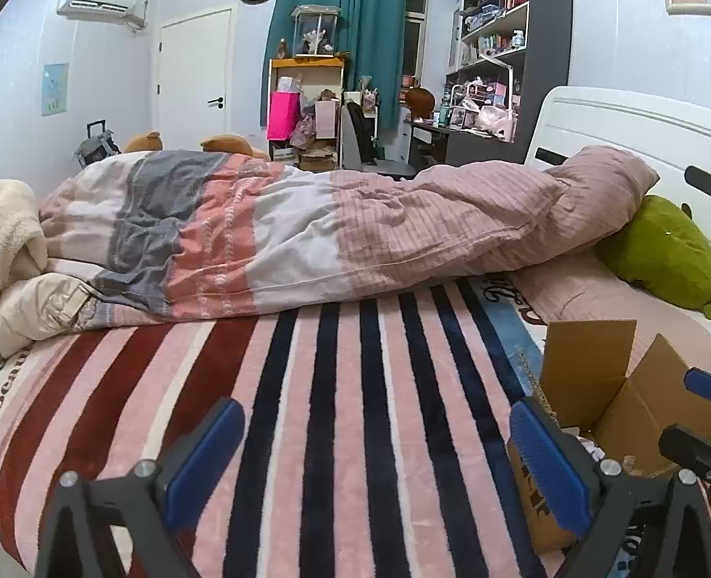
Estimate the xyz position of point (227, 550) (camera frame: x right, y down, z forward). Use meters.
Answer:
(-0.124, 0.236, 0.205)

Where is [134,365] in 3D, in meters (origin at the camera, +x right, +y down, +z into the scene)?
(-0.337, 0.109, 0.392)

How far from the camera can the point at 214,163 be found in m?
0.637

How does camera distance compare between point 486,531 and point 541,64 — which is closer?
point 486,531

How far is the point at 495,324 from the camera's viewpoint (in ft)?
1.744

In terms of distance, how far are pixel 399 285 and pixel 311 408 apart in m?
0.261

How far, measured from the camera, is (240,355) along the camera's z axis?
44.1 centimetres

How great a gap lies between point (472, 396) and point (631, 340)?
0.727ft

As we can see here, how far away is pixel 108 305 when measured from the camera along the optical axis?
18.13 inches

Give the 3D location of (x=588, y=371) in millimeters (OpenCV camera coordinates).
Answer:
(247, 85, 268)

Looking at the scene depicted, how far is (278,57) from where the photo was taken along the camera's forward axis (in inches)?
83.42

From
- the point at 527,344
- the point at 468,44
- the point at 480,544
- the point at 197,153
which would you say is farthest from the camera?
the point at 468,44

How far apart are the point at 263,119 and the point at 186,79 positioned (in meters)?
0.990

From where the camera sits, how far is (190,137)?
8.556 ft

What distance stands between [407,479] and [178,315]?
440mm

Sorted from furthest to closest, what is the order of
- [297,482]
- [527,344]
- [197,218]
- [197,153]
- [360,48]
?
[360,48] → [197,153] → [197,218] → [527,344] → [297,482]

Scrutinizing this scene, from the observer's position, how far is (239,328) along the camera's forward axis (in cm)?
49.3

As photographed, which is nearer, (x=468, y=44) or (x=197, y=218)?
(x=197, y=218)

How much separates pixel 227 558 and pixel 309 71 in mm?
2946

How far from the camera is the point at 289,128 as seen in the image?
2.304 meters

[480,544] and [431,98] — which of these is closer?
[480,544]

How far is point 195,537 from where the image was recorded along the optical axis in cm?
20.8

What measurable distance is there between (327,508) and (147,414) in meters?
0.254
